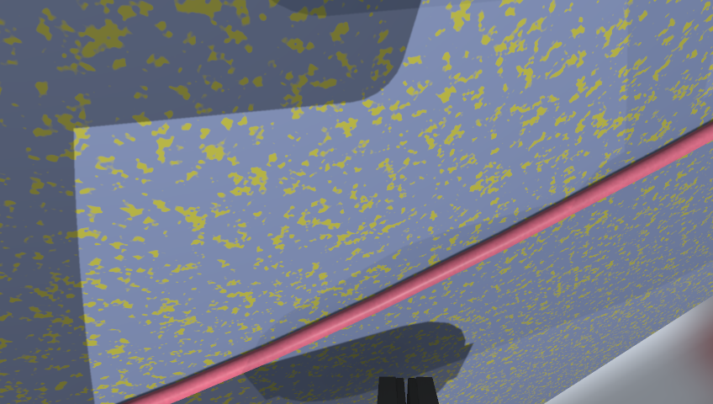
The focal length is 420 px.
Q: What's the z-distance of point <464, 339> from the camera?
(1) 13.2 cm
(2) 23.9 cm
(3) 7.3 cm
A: (1) 13.2 cm
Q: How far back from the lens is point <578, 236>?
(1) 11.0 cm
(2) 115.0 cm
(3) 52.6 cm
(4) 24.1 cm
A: (1) 11.0 cm
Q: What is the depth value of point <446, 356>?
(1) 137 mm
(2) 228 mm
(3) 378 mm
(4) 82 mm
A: (1) 137 mm
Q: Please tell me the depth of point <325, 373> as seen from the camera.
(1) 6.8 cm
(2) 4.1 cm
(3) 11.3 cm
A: (3) 11.3 cm
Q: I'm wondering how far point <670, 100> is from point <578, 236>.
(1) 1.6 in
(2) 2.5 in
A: (1) 1.6 in
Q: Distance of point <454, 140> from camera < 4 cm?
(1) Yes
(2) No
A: (2) No
